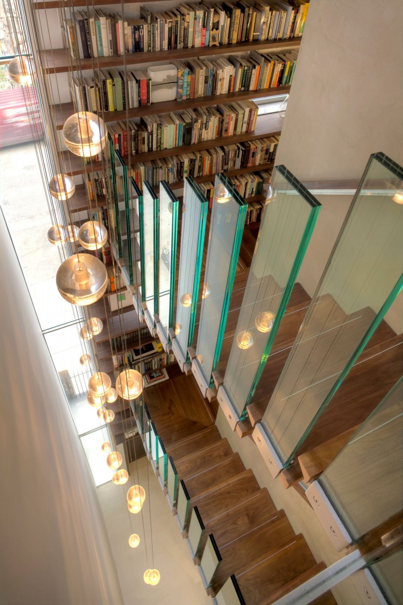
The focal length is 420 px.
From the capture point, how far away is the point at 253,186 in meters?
4.65

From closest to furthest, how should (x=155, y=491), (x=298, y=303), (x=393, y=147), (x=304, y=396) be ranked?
(x=304, y=396), (x=393, y=147), (x=298, y=303), (x=155, y=491)

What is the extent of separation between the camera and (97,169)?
359 centimetres

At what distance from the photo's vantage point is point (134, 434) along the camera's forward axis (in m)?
5.92

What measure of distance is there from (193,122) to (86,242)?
7.40 feet

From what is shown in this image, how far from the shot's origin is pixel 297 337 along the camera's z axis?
1.83m

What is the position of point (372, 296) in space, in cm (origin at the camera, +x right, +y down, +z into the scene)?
(59, -2, 145)

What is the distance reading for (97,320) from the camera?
346cm

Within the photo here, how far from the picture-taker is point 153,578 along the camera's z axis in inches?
172

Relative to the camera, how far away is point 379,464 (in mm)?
1675

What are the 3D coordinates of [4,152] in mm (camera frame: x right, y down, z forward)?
(-2147, -1637, 4570)

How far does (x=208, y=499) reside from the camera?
4.37 m

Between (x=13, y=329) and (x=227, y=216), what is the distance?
104 cm

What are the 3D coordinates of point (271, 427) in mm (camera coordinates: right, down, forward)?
(400, 713, 2391)

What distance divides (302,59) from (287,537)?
160 inches

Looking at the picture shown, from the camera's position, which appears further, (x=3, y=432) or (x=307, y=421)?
(x=307, y=421)

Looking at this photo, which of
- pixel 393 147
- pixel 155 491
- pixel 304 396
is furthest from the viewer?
pixel 155 491

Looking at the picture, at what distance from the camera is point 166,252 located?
2.84 meters

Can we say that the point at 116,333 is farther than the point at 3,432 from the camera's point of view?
Yes

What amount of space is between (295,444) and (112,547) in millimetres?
4380

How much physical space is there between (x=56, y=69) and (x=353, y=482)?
3.20 m

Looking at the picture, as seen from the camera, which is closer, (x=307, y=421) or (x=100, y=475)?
(x=307, y=421)

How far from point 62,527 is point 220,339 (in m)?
1.44
